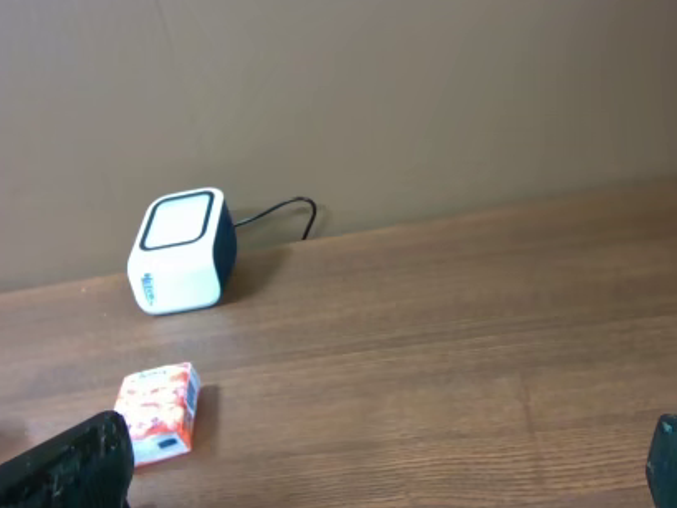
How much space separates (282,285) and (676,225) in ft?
1.285

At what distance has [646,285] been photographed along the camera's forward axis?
41.2 centimetres

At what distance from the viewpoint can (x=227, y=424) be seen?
1.287 ft

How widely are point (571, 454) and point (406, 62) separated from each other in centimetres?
42.4

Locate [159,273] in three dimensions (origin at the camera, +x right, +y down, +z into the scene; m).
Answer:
(-0.172, 0.019, 0.544)

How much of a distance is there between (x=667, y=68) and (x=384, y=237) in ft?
1.173

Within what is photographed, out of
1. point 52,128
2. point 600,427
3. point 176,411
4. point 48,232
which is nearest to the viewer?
point 600,427

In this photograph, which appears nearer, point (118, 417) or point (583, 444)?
point (118, 417)

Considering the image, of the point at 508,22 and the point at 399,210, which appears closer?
the point at 508,22

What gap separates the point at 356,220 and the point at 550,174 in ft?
0.773

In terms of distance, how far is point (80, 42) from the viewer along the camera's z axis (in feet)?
1.939

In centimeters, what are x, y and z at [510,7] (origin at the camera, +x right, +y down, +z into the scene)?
(17.7, -25.4, 53.0)

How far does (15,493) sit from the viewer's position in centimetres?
7.2

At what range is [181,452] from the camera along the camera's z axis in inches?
14.71

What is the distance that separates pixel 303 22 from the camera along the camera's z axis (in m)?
0.559

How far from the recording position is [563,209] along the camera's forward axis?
56.3 centimetres

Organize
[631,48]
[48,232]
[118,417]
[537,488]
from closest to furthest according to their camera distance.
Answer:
[118,417], [537,488], [631,48], [48,232]

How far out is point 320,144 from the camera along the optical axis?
616 millimetres

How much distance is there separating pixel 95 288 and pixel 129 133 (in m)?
0.190

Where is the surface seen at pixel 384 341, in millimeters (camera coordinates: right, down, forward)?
(39, 71, 434)

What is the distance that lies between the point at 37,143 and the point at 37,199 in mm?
71

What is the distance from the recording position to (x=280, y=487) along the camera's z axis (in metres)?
0.330

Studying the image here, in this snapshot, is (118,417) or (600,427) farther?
(600,427)
